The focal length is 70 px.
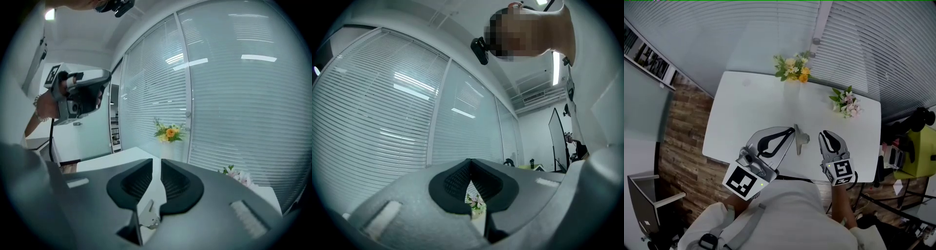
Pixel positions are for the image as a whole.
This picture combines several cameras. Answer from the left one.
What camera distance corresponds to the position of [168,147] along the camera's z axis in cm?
35.5

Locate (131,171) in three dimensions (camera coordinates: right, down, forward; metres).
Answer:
(-0.027, 0.052, 0.068)

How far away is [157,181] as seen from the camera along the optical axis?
354 mm

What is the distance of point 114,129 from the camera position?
2.159m

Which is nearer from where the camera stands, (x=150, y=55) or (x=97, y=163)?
(x=97, y=163)

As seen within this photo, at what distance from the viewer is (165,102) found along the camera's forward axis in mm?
540

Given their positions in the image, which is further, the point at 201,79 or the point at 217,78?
the point at 201,79

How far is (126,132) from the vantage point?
0.987 meters

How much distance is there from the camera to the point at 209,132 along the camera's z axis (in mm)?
354

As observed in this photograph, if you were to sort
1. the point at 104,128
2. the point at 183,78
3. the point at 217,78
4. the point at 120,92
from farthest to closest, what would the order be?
the point at 104,128, the point at 120,92, the point at 183,78, the point at 217,78

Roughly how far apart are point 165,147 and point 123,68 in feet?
4.632

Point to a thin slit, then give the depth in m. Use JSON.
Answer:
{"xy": [156, 167], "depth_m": 0.487}

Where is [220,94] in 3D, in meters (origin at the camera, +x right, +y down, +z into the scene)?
(0.331, -0.145, 0.296)

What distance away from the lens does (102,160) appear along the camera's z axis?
1.584 feet

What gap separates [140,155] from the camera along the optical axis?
651mm

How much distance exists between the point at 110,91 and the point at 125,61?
3.305ft

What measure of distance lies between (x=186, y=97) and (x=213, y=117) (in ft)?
0.638

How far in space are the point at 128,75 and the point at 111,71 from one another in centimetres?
120.5
